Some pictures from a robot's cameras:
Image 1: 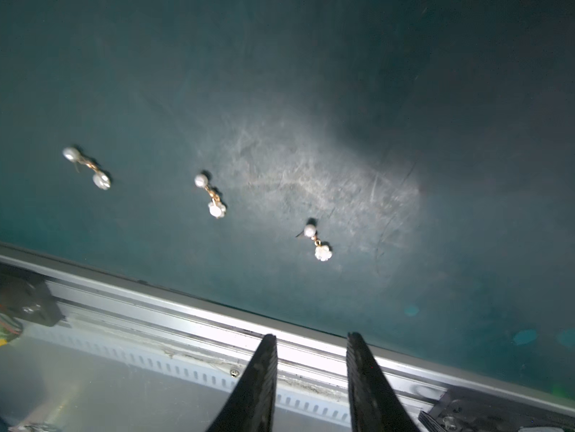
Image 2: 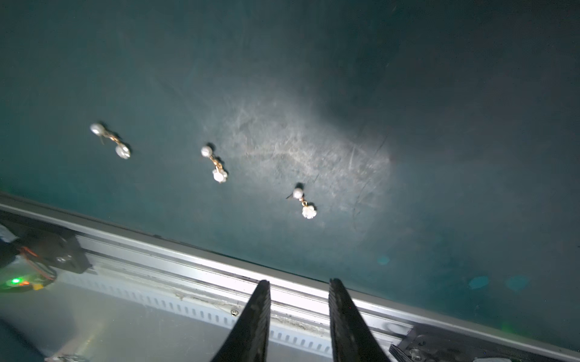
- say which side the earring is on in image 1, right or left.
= left
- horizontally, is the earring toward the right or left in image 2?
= left
